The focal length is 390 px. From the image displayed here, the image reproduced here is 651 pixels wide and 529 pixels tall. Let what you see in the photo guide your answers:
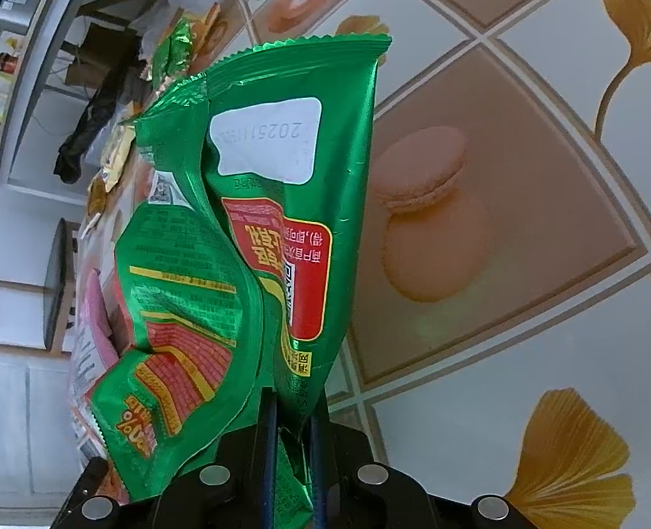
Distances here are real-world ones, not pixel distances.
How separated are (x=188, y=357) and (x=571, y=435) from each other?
0.166 metres

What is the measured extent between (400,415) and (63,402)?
202.0 centimetres

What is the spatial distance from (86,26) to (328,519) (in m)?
2.212

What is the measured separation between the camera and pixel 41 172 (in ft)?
4.787

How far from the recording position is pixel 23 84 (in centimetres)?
68.0

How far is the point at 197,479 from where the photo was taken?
7.1 cm

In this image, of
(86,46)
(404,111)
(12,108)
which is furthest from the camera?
(86,46)

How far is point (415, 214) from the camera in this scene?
126mm

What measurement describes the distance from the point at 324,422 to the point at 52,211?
2.099 m

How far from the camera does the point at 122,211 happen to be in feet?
1.213

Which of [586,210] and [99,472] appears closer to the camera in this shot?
[586,210]

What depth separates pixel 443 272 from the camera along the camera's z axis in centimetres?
11.4

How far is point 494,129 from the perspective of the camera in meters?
0.111

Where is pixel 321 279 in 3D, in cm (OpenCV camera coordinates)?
(-0.1, 0.4, 8.8)

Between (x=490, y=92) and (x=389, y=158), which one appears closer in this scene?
(x=490, y=92)

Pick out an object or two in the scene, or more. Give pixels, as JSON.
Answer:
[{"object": "green foil wrapper", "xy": [263, 245]}]

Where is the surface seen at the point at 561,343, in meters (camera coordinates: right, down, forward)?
(0.062, 0.019, 0.085)

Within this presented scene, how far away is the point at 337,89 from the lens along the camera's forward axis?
7.8 centimetres
